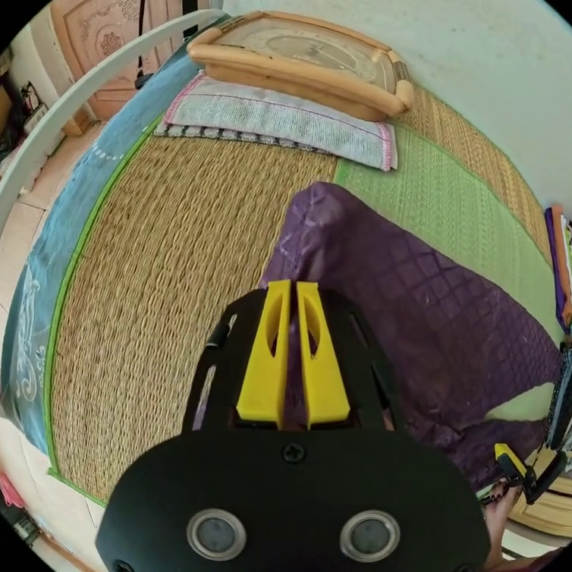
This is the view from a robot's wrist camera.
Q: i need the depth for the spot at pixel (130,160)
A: 21.2 cm
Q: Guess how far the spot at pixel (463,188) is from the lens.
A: 30.8 cm
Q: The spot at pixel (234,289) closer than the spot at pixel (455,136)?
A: Yes
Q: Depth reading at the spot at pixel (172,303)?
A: 20.2 cm
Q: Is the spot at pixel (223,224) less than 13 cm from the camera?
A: No
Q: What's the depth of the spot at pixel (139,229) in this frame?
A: 20.5 cm
